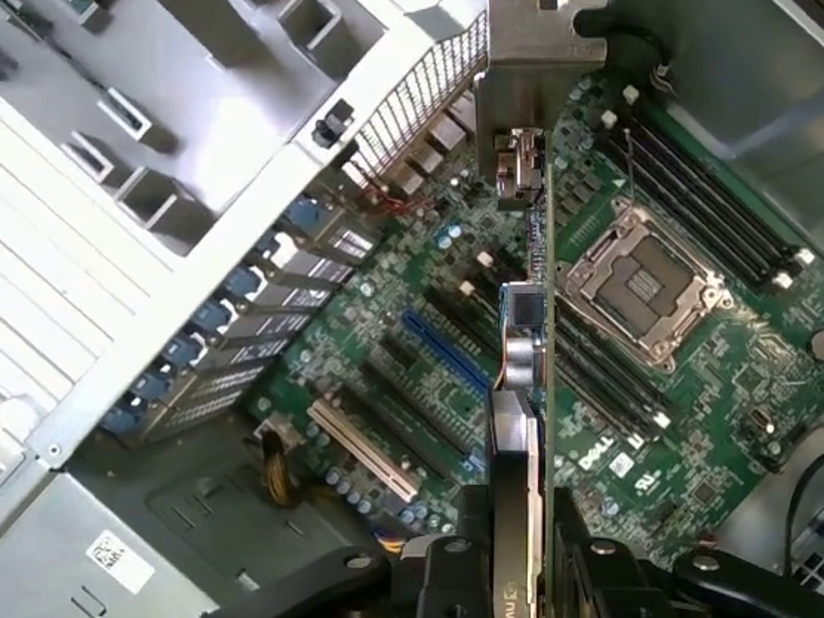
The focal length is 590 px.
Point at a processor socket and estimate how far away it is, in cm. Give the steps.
Pixel: (640, 285)
Endpoints: (595, 243), (691, 330)
Size in pixels = sqrt((691 - 595)**2 + (330 - 243)**2) = 130 px
Actual size ~ 8.3 cm
Depth = focal length * actual size / size in pixels = 590 * 8.3 / 130 = 37.7 cm
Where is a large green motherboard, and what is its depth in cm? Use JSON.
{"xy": [400, 354], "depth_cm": 36.7}
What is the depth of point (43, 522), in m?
0.23
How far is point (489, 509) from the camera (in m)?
0.14
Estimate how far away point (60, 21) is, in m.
0.38
